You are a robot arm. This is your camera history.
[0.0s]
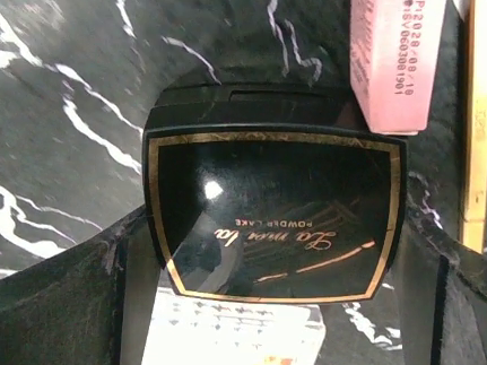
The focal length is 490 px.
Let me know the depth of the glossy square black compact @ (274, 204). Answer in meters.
About 0.125 meters.
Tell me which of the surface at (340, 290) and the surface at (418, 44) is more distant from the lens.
The surface at (340, 290).
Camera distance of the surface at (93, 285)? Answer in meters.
About 0.101 meters.
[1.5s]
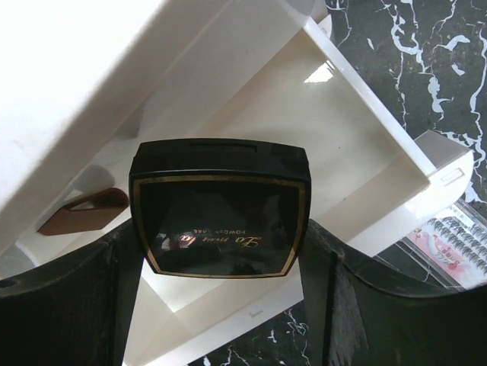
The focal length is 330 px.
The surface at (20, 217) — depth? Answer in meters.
About 0.103 meters.
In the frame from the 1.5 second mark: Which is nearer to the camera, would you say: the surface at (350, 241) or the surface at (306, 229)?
The surface at (306, 229).
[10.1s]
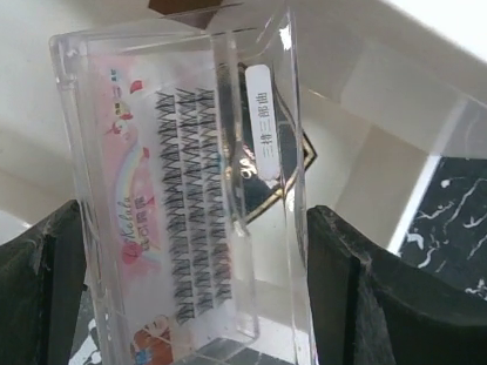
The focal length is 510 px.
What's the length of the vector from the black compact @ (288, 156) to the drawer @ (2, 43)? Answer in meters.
About 0.251 meters.
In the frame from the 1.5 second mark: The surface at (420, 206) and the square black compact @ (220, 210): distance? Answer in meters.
About 0.094 meters.
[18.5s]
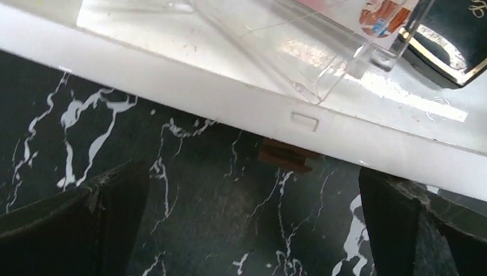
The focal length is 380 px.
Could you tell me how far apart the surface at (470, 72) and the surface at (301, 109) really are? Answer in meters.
About 0.137 meters.
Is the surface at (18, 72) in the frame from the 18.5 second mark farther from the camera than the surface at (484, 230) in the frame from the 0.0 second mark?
Yes.
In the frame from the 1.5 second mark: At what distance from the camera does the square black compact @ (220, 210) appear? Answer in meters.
About 0.121 meters.
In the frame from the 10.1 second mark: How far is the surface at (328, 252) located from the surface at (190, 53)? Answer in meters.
About 0.062 meters.
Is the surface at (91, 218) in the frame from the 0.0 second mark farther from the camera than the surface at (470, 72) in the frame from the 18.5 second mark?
No.
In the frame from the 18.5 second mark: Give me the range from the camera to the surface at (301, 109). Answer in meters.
About 0.133 meters.
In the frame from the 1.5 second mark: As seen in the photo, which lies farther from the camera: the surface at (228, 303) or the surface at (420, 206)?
The surface at (228, 303).
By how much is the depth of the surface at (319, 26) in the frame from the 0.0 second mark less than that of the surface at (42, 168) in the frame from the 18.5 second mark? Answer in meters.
0.169 meters.
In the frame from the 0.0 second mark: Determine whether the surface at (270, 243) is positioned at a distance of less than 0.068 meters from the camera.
No.
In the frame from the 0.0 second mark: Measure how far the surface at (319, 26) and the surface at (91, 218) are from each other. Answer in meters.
About 0.094 meters.
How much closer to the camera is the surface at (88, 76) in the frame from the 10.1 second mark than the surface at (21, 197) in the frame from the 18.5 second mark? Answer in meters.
0.150 meters.
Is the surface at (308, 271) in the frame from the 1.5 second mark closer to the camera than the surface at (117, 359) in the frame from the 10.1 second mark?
Yes.
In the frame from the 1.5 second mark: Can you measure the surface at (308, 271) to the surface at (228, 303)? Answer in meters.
About 0.102 meters.
